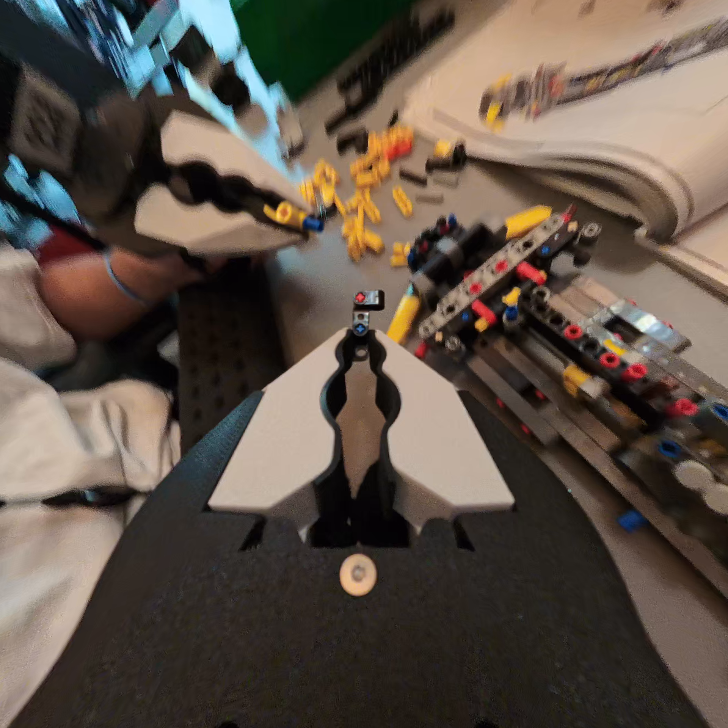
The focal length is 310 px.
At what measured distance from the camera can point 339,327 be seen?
0.229m

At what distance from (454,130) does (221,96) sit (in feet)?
1.302

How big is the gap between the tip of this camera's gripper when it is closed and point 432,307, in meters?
0.055

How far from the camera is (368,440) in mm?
187

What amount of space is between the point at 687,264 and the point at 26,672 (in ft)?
1.346

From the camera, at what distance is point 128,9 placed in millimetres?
2540

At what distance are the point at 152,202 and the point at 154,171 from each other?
0.029 m

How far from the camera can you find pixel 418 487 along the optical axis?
0.067 meters

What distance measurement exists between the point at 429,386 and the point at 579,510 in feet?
0.157

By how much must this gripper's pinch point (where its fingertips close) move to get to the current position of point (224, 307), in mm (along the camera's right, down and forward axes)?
(-121, -34, 114)

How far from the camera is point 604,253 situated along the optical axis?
0.540 ft

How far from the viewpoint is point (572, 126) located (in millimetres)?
177

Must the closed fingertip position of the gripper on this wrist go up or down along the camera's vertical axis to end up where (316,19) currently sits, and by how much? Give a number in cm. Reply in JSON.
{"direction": "up", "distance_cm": 35.8}

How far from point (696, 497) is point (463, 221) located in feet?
0.615

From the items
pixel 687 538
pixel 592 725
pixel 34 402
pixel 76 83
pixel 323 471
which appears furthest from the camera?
pixel 76 83

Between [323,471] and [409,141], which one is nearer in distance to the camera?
[323,471]

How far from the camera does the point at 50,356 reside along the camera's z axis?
0.347 m

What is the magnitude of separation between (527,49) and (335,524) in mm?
377

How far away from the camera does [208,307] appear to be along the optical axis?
27.7 cm

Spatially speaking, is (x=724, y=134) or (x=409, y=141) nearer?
(x=724, y=134)

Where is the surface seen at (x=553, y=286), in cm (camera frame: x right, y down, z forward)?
(9.7, -4.0, 15.7)

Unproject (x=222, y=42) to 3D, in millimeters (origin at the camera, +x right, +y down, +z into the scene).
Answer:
(-292, -663, 629)

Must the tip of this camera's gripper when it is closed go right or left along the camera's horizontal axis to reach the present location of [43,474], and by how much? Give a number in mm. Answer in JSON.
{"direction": "left", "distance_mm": 249}

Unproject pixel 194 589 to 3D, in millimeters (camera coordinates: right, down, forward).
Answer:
(-26, 35, 48)

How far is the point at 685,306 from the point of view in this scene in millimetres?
141

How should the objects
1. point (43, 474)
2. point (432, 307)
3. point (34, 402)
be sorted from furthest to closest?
point (34, 402) → point (43, 474) → point (432, 307)

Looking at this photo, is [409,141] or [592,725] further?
[409,141]
